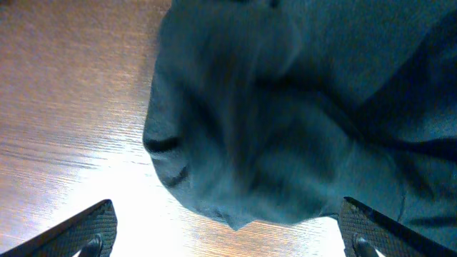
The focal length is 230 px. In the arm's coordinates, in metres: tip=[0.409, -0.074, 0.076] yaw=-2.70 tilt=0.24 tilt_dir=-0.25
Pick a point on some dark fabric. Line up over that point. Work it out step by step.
Dark fabric: pixel (302, 117)
Where the gripper would land: (248, 144)
Offset right in the picture ≈ 0.035 m
Offset up in the picture ≈ 0.022 m
Picture right, in the arm's axes = (cos(yaw), sin(yaw)) = (cos(-2.70), sin(-2.70)) = (-0.904, -0.427)
Picture up, in the arm's axes = (-sin(yaw), cos(yaw)) = (0.427, -0.904)
Move = offset right * picture right + offset up * picture up = 0.035 * (-0.904, -0.427) + 0.022 * (0.427, -0.904) = (-0.022, -0.035) m
Goal = tip + move = (0.409, -0.074) + (-0.022, -0.035) = (0.387, -0.109) m
Length of the move = sqrt((-0.022)^2 + (-0.035)^2) = 0.041 m
Lined up already (within 0.02 m)? 0.041 >= 0.02, so no
